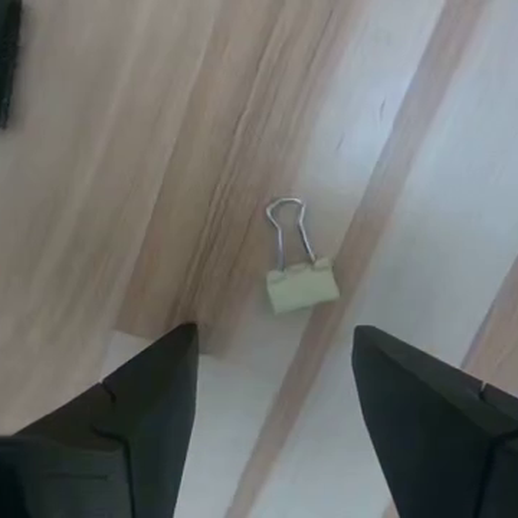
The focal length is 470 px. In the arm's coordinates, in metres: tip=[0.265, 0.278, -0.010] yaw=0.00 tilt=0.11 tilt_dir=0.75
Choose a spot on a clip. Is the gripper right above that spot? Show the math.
Clip: pixel (300, 281)
Where the gripper would land: (278, 340)
Gap right in the image ≈ 0.005 m
Gap up in the image ≈ 0.014 m
Image right, in the arm's axes = (cos(yaw), sin(yaw)) = (cos(0.00), sin(0.00)) = (1.000, 0.000)
Image up, in the arm's axes = (-sin(yaw), cos(yaw)) = (0.000, 1.000)
Move = gap right × image right + gap up × image up = 0.005 × (1.000, 0.000) + 0.014 × (0.000, 1.000) = (0.005, 0.014) m
Target = tip + move = (0.265, 0.278) + (0.005, 0.014) = (0.270, 0.292) m
Distance to move = √(0.005² + 0.014²) = 0.015 m
Lined up (within 0.02 m)? 0.015 < 0.02, so yes
